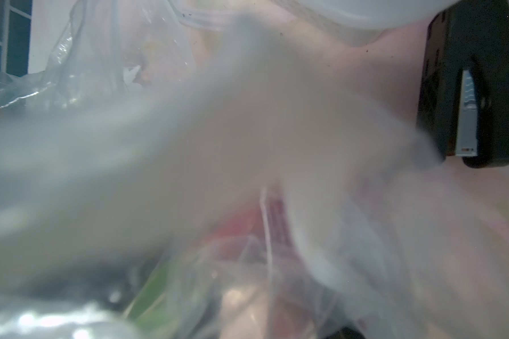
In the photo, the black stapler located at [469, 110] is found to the right of the gripper.
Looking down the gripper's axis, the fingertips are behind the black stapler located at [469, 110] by 0.067 meters.
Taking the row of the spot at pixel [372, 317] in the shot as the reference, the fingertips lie above it.
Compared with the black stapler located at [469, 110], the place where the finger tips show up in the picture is lower.
